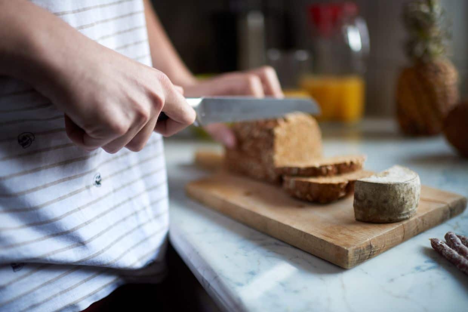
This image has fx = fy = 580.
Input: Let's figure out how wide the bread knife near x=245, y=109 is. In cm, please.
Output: 3.1 cm
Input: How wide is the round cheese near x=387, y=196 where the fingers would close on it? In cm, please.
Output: 7.5 cm
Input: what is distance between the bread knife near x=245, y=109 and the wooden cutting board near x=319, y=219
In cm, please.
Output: 18.5 cm
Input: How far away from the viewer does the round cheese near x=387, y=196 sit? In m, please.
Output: 0.604 m
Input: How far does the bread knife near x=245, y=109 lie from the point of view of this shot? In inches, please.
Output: 29.4 in
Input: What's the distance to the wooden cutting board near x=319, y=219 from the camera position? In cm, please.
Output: 64.5 cm
